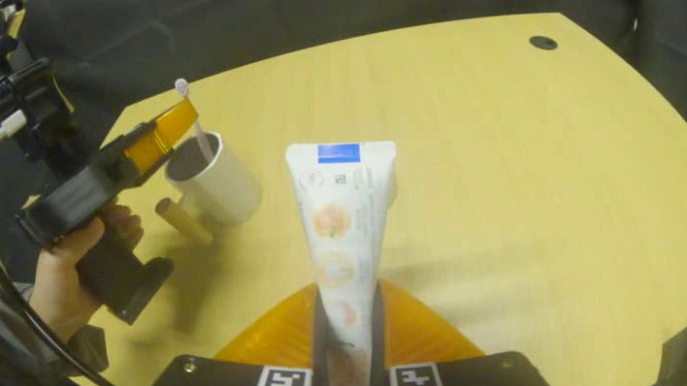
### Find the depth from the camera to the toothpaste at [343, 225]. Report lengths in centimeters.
10.9 centimeters

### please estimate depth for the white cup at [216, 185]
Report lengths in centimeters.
30.7 centimeters

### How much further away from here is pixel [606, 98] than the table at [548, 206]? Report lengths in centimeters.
4.3 centimeters

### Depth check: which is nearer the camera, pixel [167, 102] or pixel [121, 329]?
Pixel [121, 329]

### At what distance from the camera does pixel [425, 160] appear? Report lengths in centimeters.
35.8 centimeters

